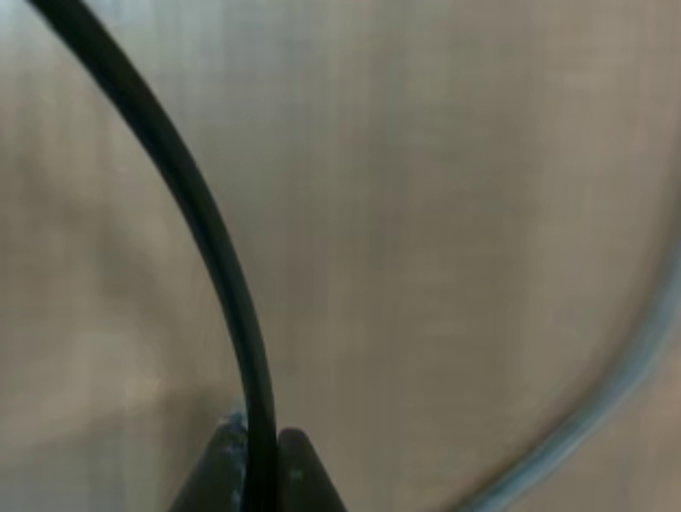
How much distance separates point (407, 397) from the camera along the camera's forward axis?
0.466ft

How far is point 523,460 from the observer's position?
16.5 centimetres

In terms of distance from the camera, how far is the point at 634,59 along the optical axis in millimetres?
152

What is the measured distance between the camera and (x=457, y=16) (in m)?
0.126

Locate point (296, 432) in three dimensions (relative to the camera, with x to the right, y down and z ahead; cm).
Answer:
(-0.6, 2.2, 9.2)

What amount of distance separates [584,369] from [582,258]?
27 mm

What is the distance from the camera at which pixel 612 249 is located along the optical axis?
0.164 meters

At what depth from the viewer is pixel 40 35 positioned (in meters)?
0.090

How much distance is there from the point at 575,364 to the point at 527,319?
0.071 feet

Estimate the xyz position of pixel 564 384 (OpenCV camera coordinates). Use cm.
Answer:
(5.0, 2.9, 16.6)

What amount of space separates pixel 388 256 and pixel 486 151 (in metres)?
0.028

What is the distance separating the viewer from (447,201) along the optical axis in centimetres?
13.6

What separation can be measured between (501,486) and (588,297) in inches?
1.82

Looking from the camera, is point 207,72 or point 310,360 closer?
point 207,72

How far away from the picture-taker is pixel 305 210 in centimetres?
12.0

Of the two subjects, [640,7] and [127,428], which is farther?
[640,7]

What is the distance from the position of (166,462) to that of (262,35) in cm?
7.2

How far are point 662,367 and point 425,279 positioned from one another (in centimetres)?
8.3

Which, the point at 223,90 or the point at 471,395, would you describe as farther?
the point at 471,395

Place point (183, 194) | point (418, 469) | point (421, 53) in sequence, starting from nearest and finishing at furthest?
point (183, 194) → point (421, 53) → point (418, 469)

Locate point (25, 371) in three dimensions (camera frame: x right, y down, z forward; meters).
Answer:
(-0.047, 0.017, 0.101)

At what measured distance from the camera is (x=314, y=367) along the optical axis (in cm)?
12.8

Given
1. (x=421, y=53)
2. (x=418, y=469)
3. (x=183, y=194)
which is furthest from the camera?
(x=418, y=469)
